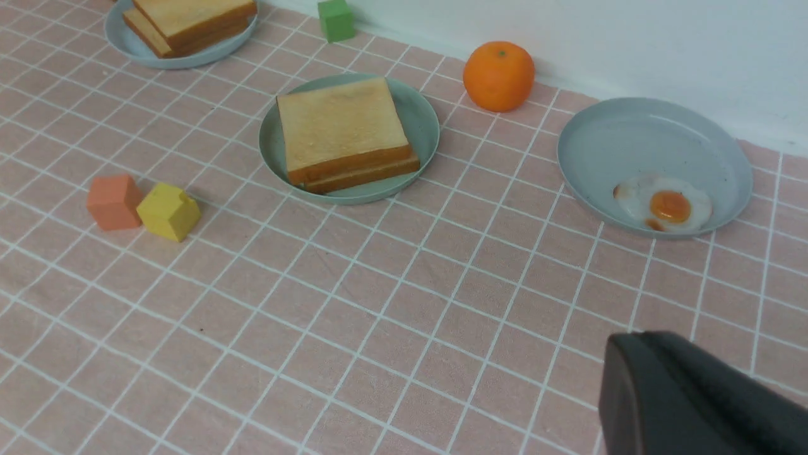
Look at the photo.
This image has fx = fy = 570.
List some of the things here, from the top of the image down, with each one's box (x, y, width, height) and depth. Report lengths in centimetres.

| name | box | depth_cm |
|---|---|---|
| gray plate | [104, 0, 155, 70] | 72.6 |
| orange fruit | [463, 41, 72, 71] | 61.1 |
| gray plate | [259, 73, 181, 132] | 63.3 |
| sandwich | [277, 77, 143, 116] | 55.5 |
| gray plate | [557, 98, 196, 141] | 61.4 |
| orange block | [86, 174, 57, 57] | 52.0 |
| fried egg | [613, 174, 100, 59] | 55.3 |
| yellow block | [136, 183, 65, 59] | 51.5 |

